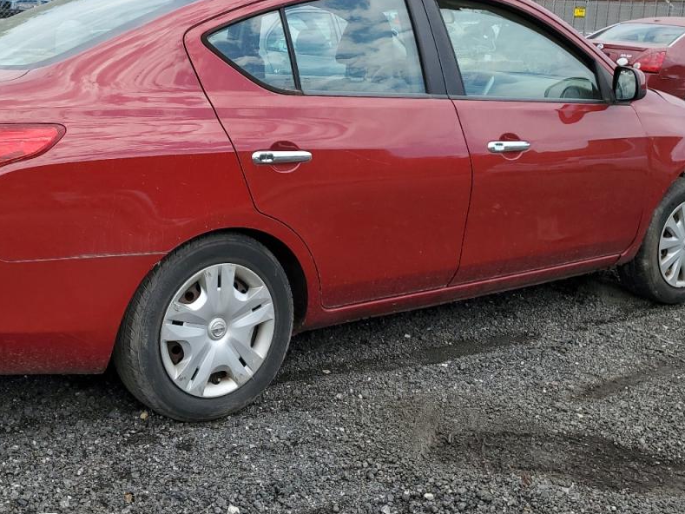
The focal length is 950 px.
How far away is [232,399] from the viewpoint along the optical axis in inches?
133

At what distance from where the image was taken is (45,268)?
9.37 feet

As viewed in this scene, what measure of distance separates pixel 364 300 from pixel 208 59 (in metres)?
1.15

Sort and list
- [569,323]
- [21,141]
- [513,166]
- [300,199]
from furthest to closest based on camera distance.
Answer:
[569,323] > [513,166] > [300,199] > [21,141]

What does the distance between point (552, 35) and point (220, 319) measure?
2150mm

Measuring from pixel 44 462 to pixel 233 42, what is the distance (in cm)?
156

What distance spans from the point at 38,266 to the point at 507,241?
209 centimetres

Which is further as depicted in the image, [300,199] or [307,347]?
[307,347]

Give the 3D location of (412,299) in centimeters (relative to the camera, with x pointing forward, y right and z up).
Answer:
(396, 29, -18)

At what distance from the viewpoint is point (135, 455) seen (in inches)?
122

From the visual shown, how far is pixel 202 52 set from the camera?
10.6ft

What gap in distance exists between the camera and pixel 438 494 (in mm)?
3032

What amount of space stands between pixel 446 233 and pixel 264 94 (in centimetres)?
102

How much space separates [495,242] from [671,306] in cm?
148

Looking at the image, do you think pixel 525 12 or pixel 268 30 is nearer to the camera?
pixel 268 30

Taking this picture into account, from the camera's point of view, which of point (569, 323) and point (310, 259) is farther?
point (569, 323)

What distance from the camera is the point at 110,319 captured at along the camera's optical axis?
3.04 m

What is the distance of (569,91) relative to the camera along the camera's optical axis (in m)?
4.42

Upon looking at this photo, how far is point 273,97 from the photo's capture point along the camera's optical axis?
3342mm

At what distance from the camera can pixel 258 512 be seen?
2.86 metres

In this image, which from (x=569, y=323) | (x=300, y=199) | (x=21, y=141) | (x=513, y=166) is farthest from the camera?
(x=569, y=323)

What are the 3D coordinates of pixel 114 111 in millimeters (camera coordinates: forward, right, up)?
(2977, -732, 466)

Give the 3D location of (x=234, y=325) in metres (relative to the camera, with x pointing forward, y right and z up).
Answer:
(3.31, -0.38, -0.24)
